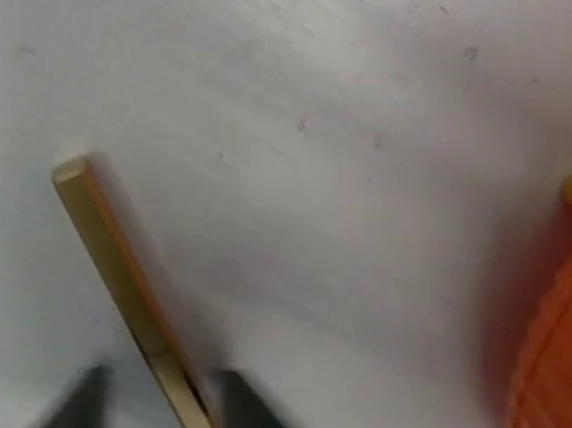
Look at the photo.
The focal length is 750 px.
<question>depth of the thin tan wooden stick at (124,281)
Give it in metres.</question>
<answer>0.131 m</answer>
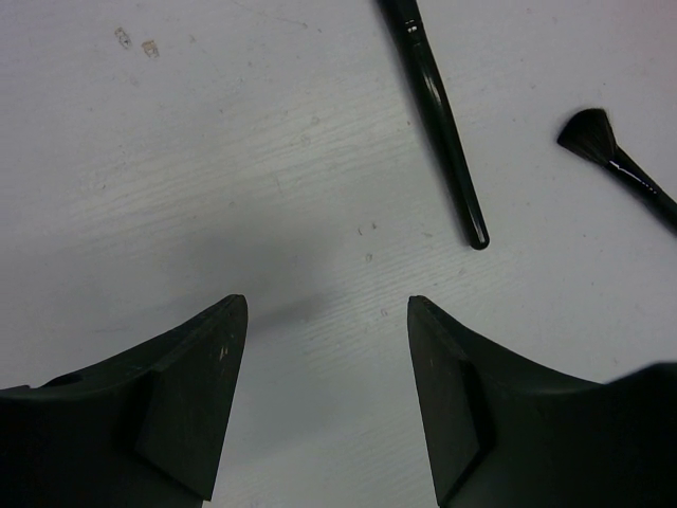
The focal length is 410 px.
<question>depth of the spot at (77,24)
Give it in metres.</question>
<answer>0.166 m</answer>
